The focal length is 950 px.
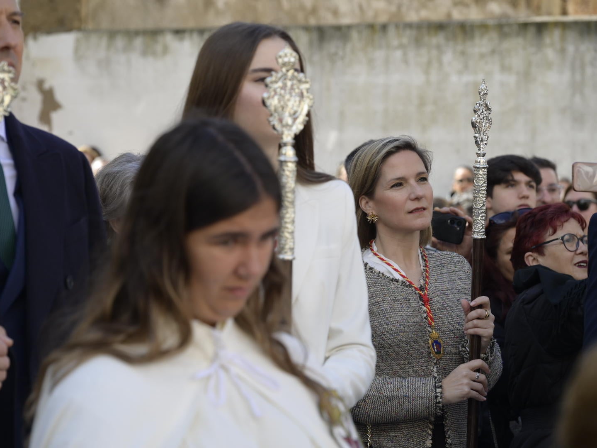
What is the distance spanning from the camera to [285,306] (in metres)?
2.41

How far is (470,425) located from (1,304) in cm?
202

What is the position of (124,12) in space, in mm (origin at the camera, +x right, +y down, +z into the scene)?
(-2364, -2878, 12854)

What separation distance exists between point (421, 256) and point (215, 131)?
220cm

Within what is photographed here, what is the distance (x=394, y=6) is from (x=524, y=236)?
8.65 m

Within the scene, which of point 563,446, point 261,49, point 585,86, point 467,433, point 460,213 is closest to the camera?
point 563,446

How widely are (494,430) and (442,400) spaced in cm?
92

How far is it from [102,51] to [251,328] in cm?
989

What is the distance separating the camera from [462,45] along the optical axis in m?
10.8

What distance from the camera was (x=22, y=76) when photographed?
11.7m

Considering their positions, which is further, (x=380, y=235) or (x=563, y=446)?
(x=380, y=235)

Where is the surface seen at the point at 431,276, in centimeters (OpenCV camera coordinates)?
(57, 22, 403)

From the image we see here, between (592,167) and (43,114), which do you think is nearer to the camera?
(592,167)

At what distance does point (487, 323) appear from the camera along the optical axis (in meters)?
3.78

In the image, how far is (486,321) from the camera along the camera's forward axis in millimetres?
3772

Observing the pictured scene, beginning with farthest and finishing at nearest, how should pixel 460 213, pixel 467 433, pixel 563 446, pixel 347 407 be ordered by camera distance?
pixel 460 213 → pixel 467 433 → pixel 347 407 → pixel 563 446

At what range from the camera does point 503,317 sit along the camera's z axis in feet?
15.4

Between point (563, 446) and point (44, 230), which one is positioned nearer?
point (563, 446)

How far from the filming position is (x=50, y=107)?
1156 cm

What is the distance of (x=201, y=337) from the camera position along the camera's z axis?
2.03 m

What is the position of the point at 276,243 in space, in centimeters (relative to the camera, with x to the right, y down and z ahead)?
(-6, 5, 255)

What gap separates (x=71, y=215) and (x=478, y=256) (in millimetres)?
1741

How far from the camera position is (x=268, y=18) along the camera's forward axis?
41.5 feet
